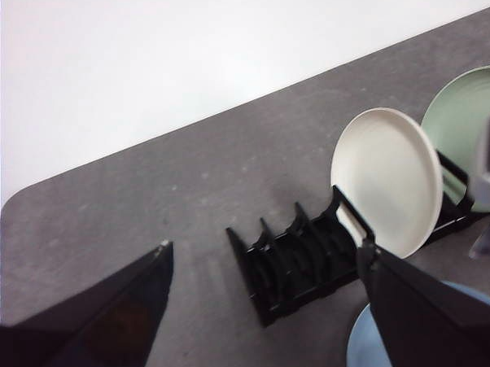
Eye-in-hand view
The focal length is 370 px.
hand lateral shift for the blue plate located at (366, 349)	12 centimetres to the right.
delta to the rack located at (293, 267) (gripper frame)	4 centimetres to the right; 23 centimetres down; 34 centimetres forward.
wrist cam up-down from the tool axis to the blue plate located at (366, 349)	27 centimetres down.
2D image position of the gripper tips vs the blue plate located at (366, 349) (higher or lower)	Higher.
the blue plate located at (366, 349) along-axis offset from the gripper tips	23 centimetres.
